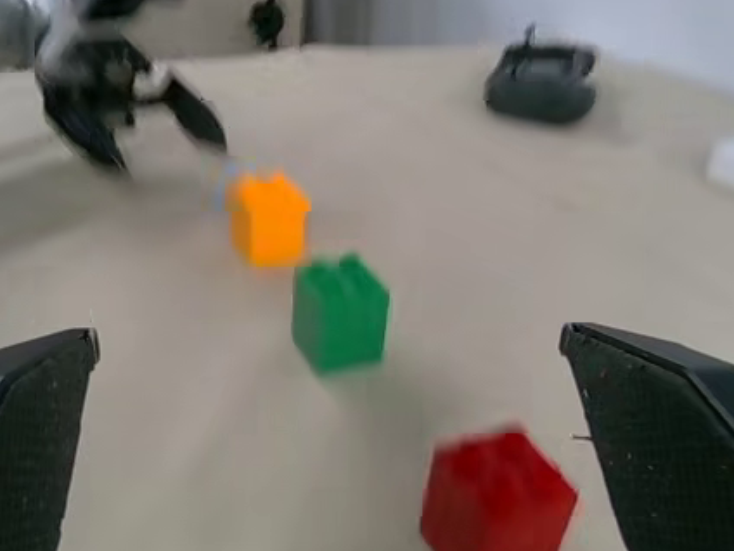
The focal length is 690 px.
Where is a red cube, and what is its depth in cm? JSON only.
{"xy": [501, 512], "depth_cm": 19.0}
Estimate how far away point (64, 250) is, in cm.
38.4
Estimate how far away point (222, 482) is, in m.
0.24
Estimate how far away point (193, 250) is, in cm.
38.8
